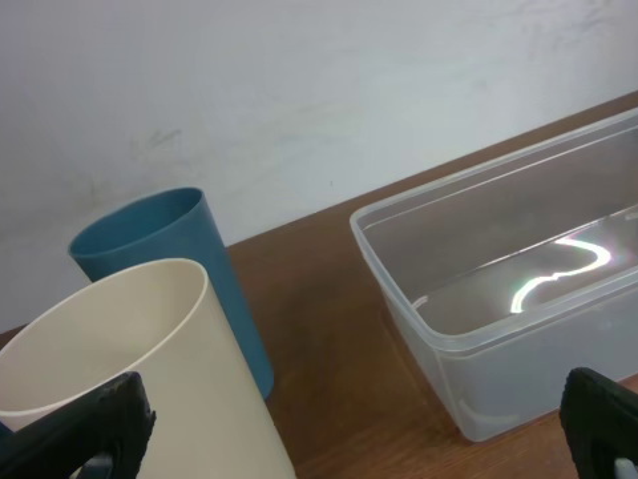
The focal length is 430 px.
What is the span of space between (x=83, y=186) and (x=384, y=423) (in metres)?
0.495

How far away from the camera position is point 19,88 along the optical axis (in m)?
0.534

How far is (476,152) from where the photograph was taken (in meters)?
0.683

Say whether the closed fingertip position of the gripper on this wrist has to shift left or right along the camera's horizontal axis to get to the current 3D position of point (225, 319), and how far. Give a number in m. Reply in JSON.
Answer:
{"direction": "left", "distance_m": 0.051}

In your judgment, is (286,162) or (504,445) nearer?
(504,445)

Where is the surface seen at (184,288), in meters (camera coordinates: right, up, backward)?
(-0.069, -0.025, -0.229)

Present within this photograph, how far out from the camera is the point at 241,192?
63.3cm

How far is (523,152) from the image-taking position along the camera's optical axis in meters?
0.363

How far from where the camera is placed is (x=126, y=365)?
243mm

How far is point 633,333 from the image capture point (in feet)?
0.805

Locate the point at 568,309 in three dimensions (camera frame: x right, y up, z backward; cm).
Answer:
(13.2, -3.7, -21.5)

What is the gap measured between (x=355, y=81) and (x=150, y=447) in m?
0.542

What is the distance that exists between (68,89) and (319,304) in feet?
1.305

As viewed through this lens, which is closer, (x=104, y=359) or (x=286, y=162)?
(x=104, y=359)

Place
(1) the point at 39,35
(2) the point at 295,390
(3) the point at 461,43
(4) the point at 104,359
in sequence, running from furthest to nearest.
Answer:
(3) the point at 461,43
(1) the point at 39,35
(2) the point at 295,390
(4) the point at 104,359

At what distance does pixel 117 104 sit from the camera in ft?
1.830

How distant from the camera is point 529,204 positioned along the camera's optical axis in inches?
15.08

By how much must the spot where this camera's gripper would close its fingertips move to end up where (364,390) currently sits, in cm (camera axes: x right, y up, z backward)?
(2.7, -8.2, -23.5)

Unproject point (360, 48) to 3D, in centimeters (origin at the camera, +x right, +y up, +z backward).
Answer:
(5.8, 26.2, -58.8)

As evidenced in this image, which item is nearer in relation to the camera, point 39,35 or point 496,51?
point 39,35

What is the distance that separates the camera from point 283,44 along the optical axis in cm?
56.7

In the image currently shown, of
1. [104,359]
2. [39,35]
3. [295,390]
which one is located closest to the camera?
[104,359]

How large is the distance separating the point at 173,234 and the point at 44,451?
22.6cm

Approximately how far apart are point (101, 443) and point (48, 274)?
2.076 ft

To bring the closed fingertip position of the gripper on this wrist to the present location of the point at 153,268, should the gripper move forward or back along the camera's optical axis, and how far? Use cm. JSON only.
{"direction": "forward", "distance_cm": 13.9}

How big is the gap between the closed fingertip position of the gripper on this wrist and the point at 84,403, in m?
0.052
